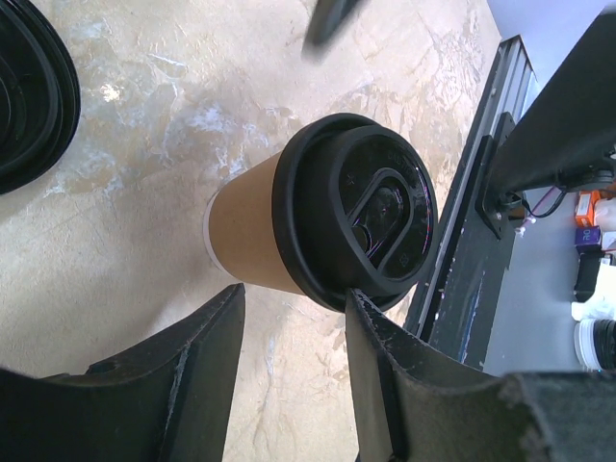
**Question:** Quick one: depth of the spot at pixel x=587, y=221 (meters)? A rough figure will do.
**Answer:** That's 0.78 meters.

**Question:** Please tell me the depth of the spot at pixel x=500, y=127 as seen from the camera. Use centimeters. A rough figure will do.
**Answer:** It's 54 centimeters away.

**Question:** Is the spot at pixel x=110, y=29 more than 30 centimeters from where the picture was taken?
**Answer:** no

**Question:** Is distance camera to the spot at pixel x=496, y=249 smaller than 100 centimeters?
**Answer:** yes

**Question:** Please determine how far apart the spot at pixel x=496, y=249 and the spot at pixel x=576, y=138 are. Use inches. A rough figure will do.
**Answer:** About 15 inches apart.

